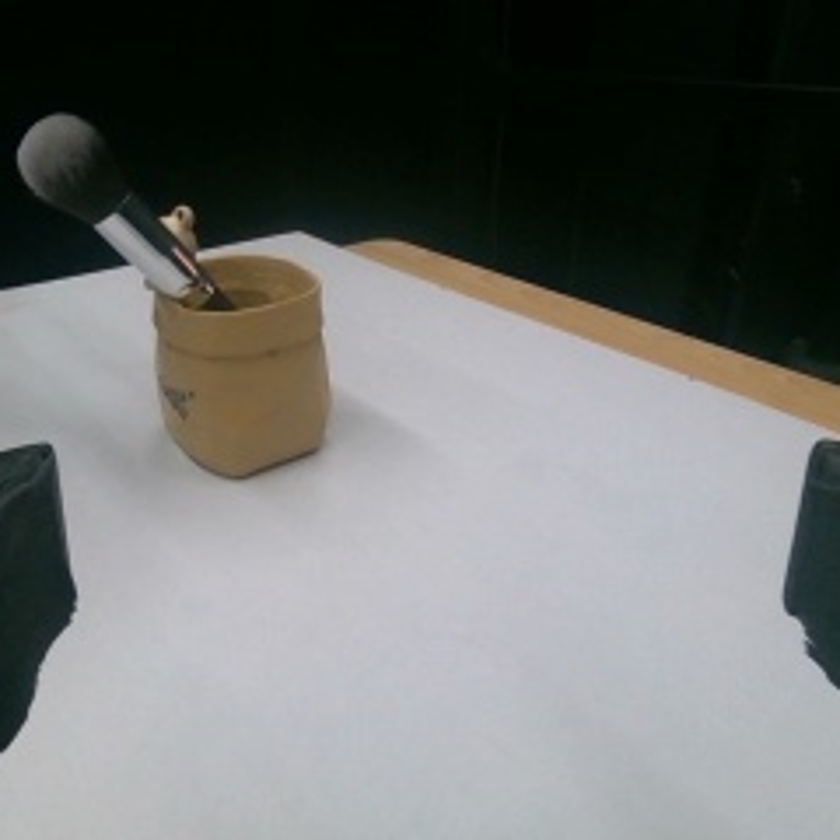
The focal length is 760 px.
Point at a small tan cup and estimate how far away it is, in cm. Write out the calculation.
Pixel: (239, 358)
Endpoints: (160, 373), (324, 359)
Apparent size = √((324 − 160)² + (373 − 359)²) = 165 px
Physical size ≈ 7.0 cm
Distance = focal length × physical size / apparent size = 760 × 7.0 / 165 = 32.2 cm
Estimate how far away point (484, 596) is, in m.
0.264
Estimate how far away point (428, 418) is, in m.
0.380
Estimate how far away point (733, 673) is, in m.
0.232
